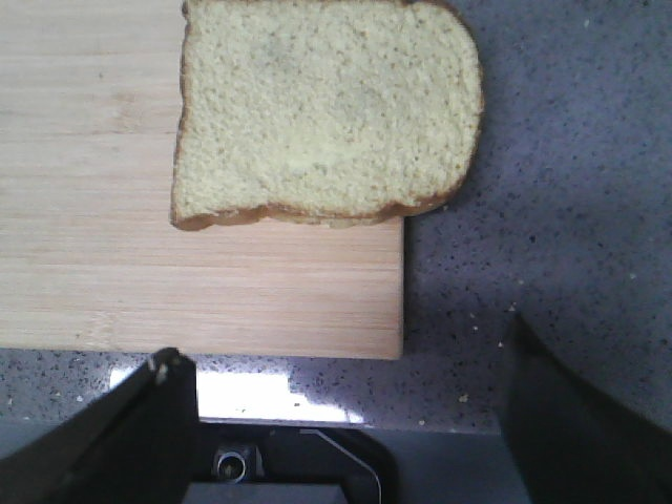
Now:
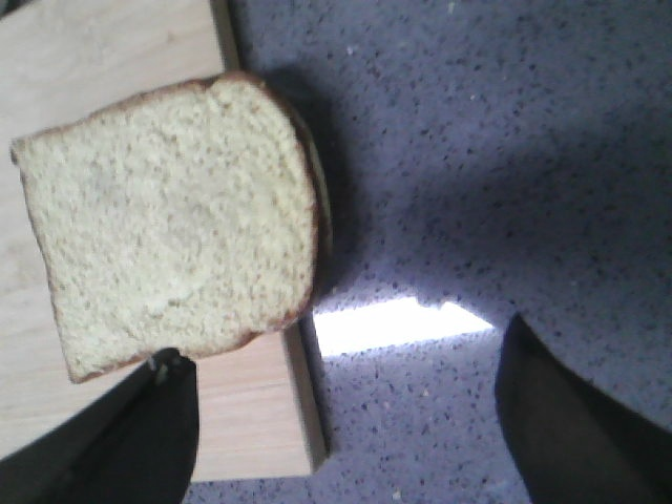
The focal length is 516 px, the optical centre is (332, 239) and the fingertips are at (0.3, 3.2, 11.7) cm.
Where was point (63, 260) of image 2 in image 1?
[206, 106]
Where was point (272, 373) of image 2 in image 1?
[383, 258]
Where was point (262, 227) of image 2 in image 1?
[430, 120]
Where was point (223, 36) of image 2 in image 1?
out of view
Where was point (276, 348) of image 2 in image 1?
[394, 236]
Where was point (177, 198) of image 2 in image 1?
[353, 80]
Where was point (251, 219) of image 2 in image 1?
[421, 111]
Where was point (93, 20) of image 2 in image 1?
out of view
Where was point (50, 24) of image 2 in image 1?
out of view
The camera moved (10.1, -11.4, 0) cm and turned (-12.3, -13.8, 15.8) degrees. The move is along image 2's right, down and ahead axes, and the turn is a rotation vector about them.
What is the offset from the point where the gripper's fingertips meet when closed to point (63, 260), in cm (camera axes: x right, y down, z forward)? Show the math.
Match in image 1: (206, 106)
Lens distortion: small
Without the rotation = (206, 106) rotated by (12.3, 13.8, -15.8) degrees = (279, 13)
Shift in y = 13 - 260 = -247 px
Pixels from centre = 13 - 239 = -226 px
Depth = (focal length · move down - pixels from centre · move ahead) / shift = (516 · (-11.4) - (-226) · 0) / (-247) = (-5882.4 - 0) / (-247) = -5882.4 / (-247) = 23.8 cm
Right of the camera = (x - centre x) · depth / focal length = (63 - 332) · 23.8 / 516 = -12.4 cm
Down from the camera = (y - centre y) · depth / focal length = (260 - 239) · 23.8 / 516 = 1.0 cm
Offset = (right, down, depth) - fingertips = (-12.4, 1.0, 23.8) - (0.3, 3.2, 11.7) = (-12.7, -2.2, 12.1) cm
Between the fingers? no
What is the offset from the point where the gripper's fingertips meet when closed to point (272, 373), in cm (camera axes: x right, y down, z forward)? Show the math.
Match in image 1: (383, 258)
Lens distortion: small
Without the rotation = (383, 258) rotated by (12.3, 13.8, -15.8) degrees = (503, 111)
Shift in y = 111 - 373 = -262 px
Pixels from centre = 111 - 239 = -128 px
Depth = (focal length · move down - pixels from centre · move ahead) / shift = (516 · (-11.4) - (-128) · 0) / (-262) = (-5882.4 - 0) / (-262) = -5882.4 / (-262) = 22.5 cm
Right of the camera = (x - centre x) · depth / focal length = (272 - 332) · 22.5 / 516 = -2.6 cm
Down from the camera = (y - centre y) · depth / focal length = (373 - 239) · 22.5 / 516 = 5.8 cm
Offset = (right, down, depth) - fingertips = (-2.6, 5.8, 22.5) - (0.3, 3.2, 11.7) = (-2.9, 2.6, 10.8) cm
Between the fingers? no
